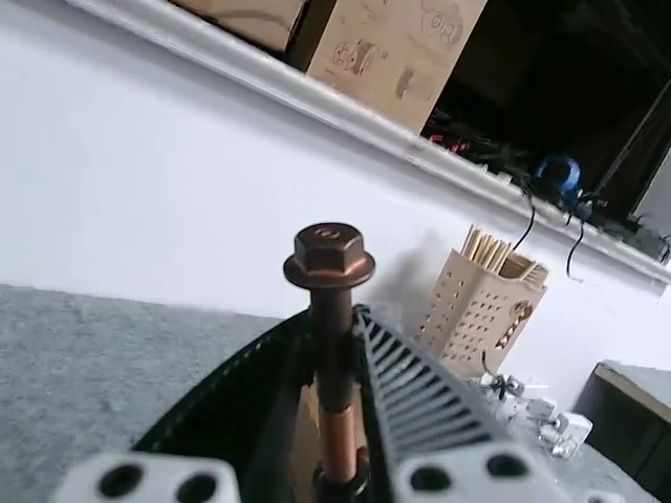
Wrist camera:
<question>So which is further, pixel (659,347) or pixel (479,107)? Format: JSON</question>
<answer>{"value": "pixel (659,347)"}</answer>
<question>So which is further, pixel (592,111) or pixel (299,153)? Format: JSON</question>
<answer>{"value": "pixel (592,111)"}</answer>
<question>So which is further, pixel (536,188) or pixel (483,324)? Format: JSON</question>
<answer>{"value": "pixel (536,188)"}</answer>
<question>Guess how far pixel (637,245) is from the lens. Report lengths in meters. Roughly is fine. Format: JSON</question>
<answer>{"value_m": 0.97}</answer>
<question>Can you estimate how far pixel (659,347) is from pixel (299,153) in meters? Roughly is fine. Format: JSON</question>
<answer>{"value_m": 1.14}</answer>
